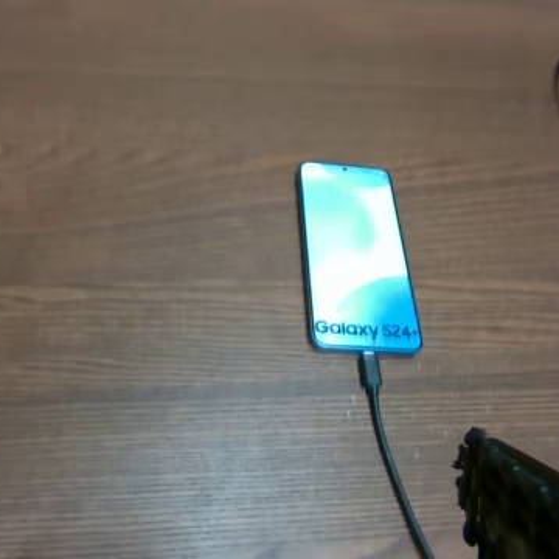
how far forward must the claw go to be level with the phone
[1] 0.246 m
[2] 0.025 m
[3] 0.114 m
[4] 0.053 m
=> [1]
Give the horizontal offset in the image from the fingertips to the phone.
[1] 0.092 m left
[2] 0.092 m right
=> [2]
